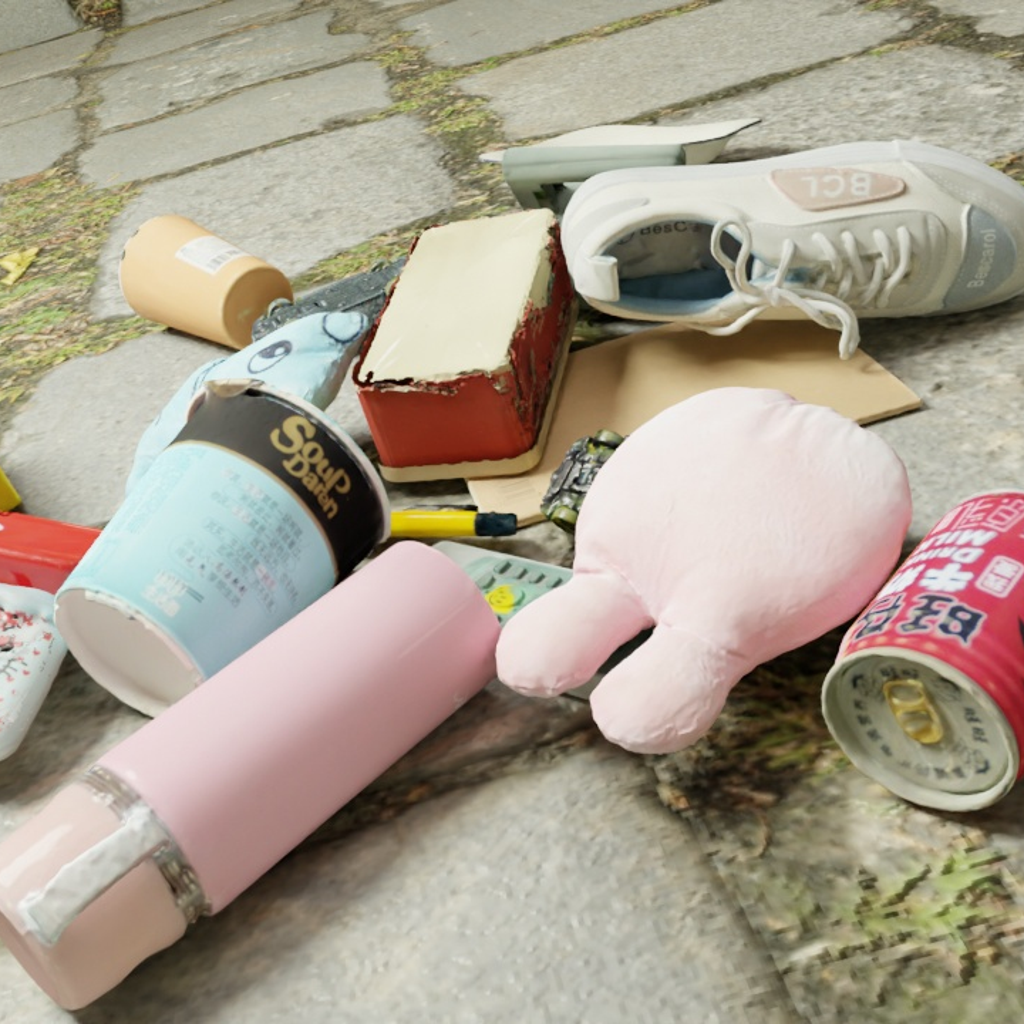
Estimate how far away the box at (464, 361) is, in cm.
67.7
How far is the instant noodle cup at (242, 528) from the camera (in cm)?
55.3
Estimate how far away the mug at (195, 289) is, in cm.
89.4
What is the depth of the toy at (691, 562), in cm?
47.1
